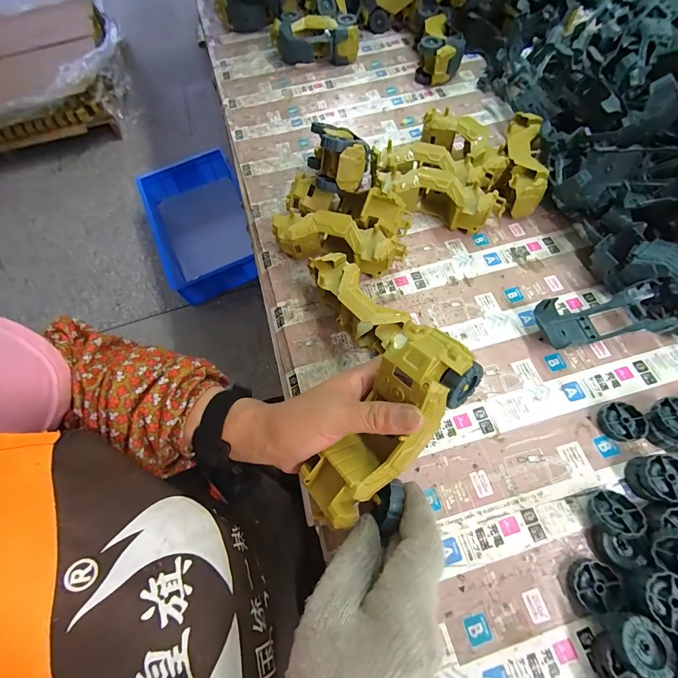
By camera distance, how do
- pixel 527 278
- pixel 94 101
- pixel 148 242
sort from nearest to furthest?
pixel 527 278, pixel 148 242, pixel 94 101

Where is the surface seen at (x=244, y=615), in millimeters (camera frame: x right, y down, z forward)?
(-73, 215, 254)

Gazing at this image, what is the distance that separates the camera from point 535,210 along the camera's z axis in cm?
47.5

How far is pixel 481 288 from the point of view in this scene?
0.42m

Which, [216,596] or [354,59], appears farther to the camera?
[354,59]

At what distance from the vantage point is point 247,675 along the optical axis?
0.24 m

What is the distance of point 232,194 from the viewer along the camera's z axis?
1.48 metres

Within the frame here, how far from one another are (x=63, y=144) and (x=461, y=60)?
7.124 feet

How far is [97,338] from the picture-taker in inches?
11.89

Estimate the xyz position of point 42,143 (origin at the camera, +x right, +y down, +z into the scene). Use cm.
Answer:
(-160.1, -105.6, 177.0)

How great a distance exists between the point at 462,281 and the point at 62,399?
1.459 feet

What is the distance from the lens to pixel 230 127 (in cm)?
60.6

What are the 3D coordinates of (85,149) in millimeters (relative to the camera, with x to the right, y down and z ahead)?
(-1414, -1057, 1828)

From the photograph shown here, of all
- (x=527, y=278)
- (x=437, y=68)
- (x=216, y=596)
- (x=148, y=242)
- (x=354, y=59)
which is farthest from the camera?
(x=148, y=242)

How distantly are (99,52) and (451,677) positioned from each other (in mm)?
2932

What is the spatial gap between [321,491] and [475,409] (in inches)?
7.73

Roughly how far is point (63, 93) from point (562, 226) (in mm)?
2362

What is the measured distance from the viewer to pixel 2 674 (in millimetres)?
144

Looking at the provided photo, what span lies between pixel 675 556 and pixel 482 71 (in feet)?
2.64

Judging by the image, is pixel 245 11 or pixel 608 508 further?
pixel 245 11

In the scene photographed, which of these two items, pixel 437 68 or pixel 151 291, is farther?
pixel 151 291

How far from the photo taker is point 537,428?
0.34m

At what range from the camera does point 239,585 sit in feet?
0.86
